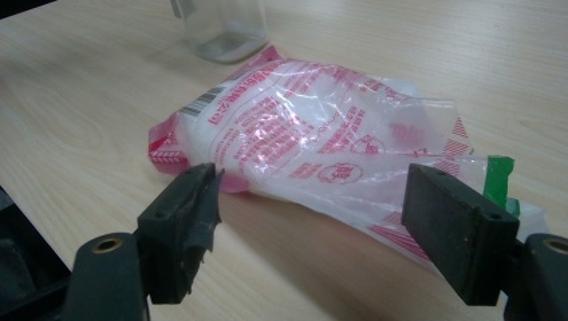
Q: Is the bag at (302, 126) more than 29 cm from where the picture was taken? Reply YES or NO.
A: NO.
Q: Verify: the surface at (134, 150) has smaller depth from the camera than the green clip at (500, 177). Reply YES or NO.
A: NO.
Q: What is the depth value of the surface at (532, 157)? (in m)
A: 0.187 m.
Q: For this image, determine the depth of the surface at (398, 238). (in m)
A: 0.092 m.
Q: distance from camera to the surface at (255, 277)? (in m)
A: 0.150 m.
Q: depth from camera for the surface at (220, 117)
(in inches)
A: 6.6 in.
